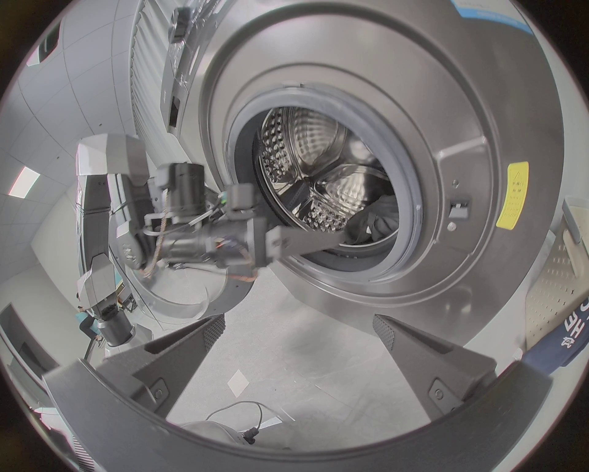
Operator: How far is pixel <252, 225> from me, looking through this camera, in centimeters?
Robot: 14.2
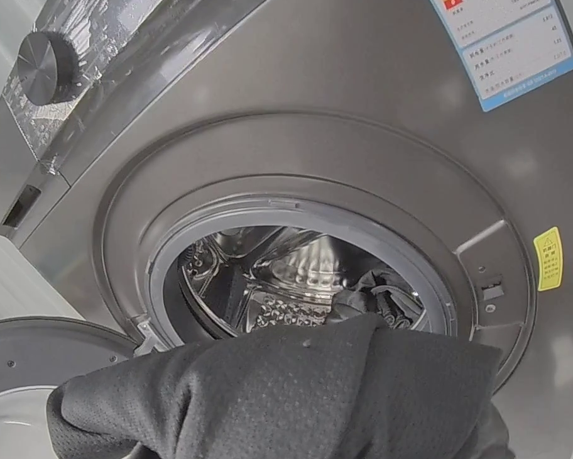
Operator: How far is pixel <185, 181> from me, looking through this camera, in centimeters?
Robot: 25.1
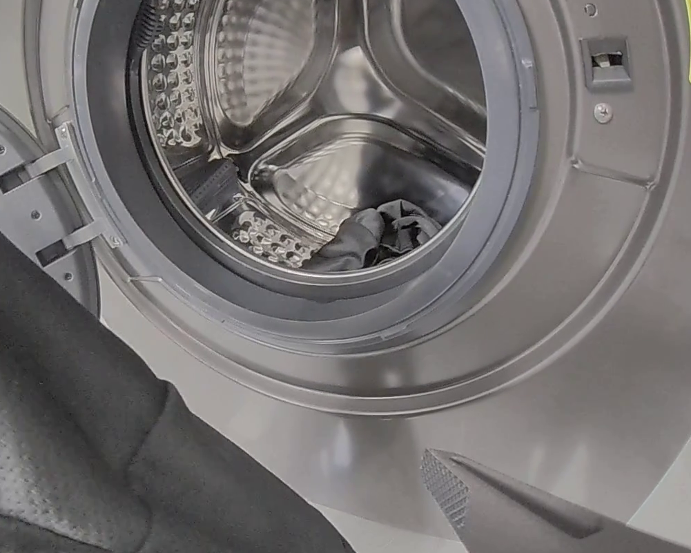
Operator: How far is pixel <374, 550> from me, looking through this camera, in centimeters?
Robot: 38.0
